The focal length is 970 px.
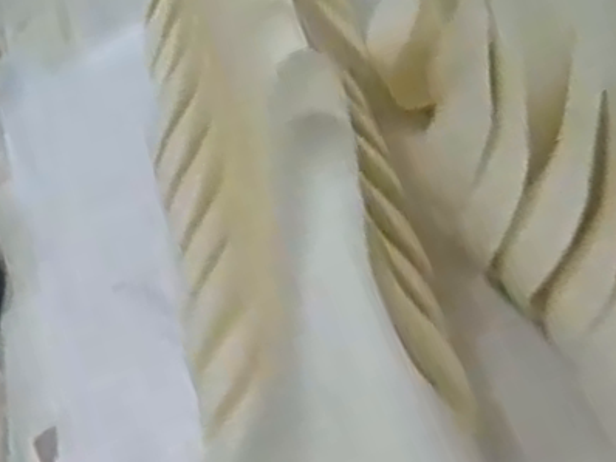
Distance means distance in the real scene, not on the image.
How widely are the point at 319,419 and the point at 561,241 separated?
0.183 metres

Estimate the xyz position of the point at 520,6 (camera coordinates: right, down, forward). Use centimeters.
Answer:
(13.0, -13.8, 60.8)

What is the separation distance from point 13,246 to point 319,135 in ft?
1.013

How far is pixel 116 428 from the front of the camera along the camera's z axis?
0.658m

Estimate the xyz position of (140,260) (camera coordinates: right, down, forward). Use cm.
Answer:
(-12.3, 2.2, 70.8)

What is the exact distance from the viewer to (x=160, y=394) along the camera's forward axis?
661 mm

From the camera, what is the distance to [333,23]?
702mm

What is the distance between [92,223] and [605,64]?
14.93 inches

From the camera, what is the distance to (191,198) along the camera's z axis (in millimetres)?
648

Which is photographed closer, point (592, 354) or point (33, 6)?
point (592, 354)

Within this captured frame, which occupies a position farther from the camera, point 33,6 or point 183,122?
point 33,6

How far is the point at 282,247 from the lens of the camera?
59.2cm

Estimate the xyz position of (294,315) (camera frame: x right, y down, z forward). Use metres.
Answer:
(-0.009, 0.049, 0.591)

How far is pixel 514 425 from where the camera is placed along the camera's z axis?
2.125ft

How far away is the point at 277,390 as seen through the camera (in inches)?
23.39

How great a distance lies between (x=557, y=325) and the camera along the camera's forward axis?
0.643m

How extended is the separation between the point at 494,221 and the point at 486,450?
0.140 metres

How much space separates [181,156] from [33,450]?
0.736 ft

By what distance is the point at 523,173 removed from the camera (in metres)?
0.632

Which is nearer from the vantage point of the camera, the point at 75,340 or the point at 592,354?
the point at 592,354

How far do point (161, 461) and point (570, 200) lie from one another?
303 mm
